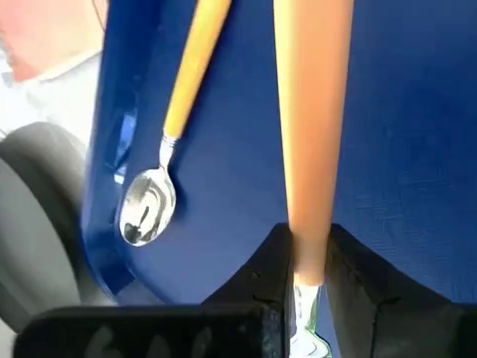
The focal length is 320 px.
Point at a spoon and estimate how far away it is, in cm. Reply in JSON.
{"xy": [151, 195], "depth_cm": 20.5}
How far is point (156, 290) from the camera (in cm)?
24.4
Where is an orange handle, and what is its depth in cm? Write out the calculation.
Pixel: (202, 21)
Opposite edges: (182, 61), (205, 70)
Apparent size = sqrt((205 - 182)^2 + (70 - 61)^2) = 25 px
Physical size ≈ 1.2 cm
Distance from the camera = focal length * physical size / apparent size = 320 * 1.2 / 25 = 15.4 cm
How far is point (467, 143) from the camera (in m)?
0.125
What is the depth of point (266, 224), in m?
0.179
